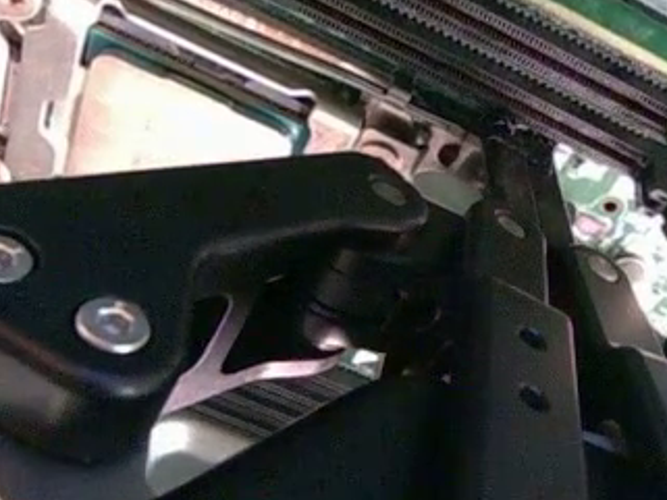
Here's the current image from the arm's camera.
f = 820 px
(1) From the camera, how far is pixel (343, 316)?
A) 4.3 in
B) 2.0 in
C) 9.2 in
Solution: A)
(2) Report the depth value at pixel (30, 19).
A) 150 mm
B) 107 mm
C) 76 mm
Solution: A)
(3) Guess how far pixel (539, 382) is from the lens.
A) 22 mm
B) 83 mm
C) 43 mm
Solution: B)
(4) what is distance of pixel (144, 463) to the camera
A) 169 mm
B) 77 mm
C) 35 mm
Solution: B)
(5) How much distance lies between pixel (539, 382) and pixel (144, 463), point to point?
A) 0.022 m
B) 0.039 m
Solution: B)
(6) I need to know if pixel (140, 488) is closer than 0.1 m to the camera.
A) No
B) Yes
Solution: B)
